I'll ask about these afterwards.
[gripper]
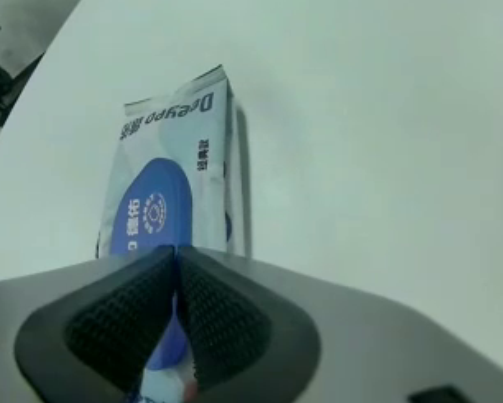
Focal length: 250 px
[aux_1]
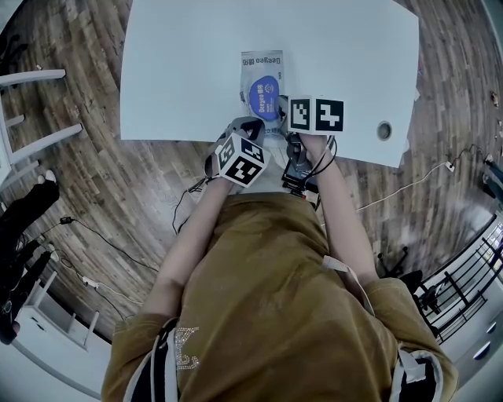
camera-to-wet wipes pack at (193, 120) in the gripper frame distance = 154 millimetres
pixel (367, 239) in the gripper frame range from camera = 148 millimetres
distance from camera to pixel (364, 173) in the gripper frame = 157 millimetres
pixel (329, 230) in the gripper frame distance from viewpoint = 154 millimetres
